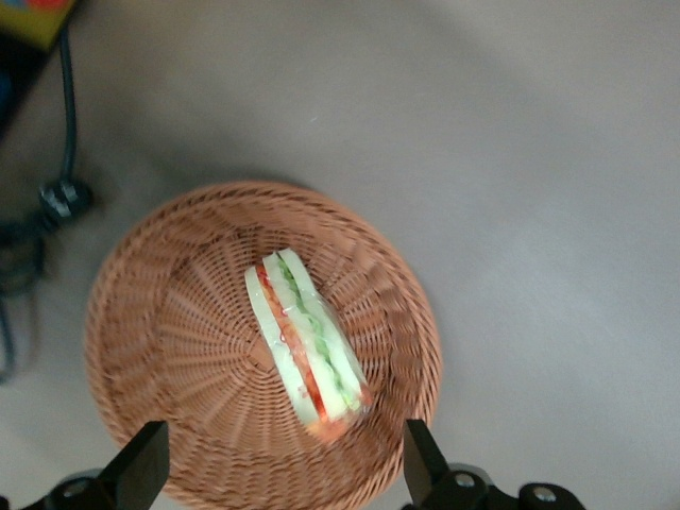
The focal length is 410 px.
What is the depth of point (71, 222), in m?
0.375
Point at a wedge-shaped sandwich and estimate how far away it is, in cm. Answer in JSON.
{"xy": [307, 341], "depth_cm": 29.2}
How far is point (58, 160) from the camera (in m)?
0.368
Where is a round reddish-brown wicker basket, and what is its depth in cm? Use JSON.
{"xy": [159, 318], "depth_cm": 35.8}
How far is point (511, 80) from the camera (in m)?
0.340
